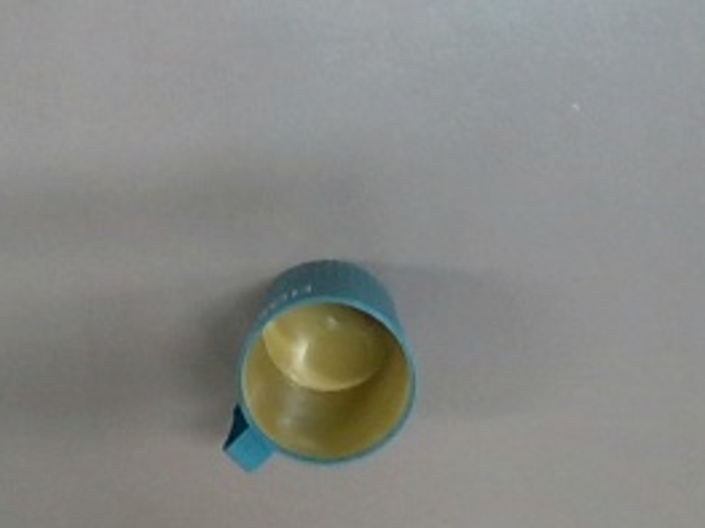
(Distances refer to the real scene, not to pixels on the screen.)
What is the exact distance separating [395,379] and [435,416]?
5.0 centimetres

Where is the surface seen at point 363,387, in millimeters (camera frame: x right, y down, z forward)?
(5, 66, 562)

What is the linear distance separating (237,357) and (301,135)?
0.127 m

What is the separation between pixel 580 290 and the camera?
567 millimetres

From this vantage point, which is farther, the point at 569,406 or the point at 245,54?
the point at 569,406

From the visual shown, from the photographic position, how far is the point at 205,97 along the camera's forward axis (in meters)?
0.542

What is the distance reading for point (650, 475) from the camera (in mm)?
589

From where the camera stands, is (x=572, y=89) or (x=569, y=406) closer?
(x=572, y=89)

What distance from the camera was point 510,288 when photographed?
56.6 cm

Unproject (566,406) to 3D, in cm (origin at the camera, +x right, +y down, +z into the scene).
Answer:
(11.6, 7.7, 58.0)

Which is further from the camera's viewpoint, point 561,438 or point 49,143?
point 561,438

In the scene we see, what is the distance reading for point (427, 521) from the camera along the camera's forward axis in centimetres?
59.3

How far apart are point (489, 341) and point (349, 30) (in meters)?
0.183

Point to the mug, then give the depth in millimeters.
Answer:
(325,379), 571 millimeters

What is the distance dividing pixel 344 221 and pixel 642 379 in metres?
0.183

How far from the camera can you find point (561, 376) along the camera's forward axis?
1.892 ft

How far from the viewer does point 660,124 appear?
0.550 m

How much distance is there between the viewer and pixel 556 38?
540mm
